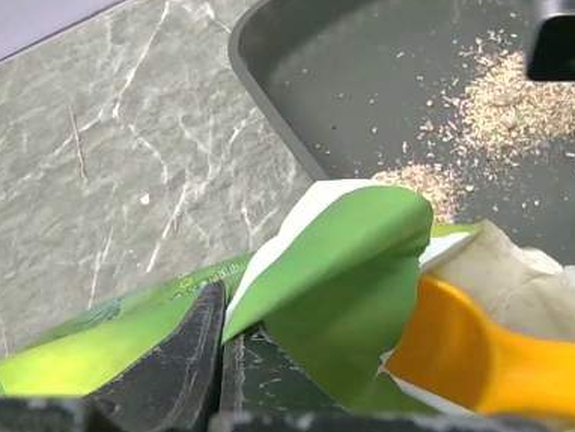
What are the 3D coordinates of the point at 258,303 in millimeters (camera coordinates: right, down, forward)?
(-6, 18, 121)

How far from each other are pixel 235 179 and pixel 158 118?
112mm

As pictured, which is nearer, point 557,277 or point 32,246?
point 557,277

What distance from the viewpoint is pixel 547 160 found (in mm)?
413

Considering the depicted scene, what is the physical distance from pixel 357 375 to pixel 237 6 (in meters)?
0.51

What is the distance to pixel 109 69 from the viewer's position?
58.1 centimetres

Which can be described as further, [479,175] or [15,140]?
[15,140]

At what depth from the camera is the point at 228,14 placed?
1.922ft

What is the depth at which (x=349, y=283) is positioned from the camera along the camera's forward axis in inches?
5.39

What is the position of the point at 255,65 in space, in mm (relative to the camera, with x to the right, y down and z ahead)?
(-27, -123, 485)

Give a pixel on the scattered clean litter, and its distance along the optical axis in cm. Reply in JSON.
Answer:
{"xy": [498, 113], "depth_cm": 44.2}

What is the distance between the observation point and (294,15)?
0.50 meters

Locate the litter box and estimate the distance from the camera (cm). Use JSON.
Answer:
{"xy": [273, 76], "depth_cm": 50.4}

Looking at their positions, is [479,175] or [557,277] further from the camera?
[479,175]

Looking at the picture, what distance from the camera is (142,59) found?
0.58 metres

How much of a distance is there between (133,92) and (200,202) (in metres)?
0.16

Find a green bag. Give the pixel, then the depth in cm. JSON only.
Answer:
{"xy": [348, 273], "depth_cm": 13.4}

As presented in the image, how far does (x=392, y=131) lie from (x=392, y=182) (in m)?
0.05

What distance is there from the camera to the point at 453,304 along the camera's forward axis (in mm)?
187

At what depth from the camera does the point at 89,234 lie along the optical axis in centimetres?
47.2
